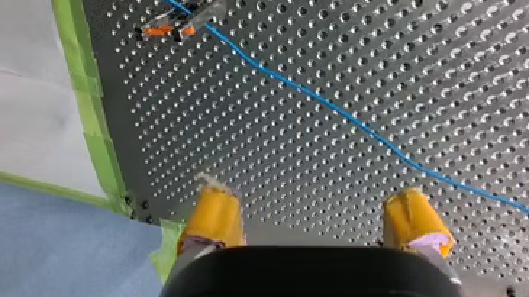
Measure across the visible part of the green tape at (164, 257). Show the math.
Physical size ≈ 7.2 cm
Edges: (158, 272), (173, 222)
Apparent size = √((173 - 158)² + (272 - 222)²) = 52 px
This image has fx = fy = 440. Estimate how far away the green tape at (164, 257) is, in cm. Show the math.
Depth = focal length × physical size / apparent size = 440 × 7.2 / 52 = 60.9 cm
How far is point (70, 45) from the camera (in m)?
0.50
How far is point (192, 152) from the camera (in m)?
0.55
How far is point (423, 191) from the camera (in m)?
0.48
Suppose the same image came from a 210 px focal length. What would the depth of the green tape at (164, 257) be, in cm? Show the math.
Depth = focal length × physical size / apparent size = 210 × 7.2 / 52 = 29.1 cm
